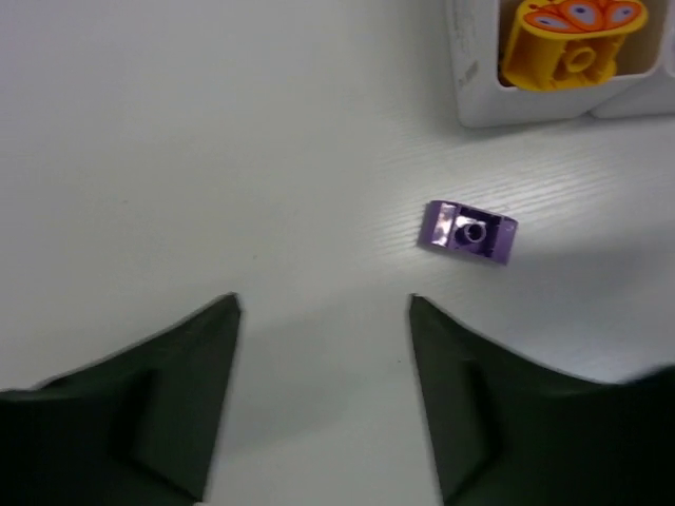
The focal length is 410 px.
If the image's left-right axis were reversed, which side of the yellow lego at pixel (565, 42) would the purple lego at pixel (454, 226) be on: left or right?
right
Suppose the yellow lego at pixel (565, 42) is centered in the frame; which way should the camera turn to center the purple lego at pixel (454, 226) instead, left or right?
left
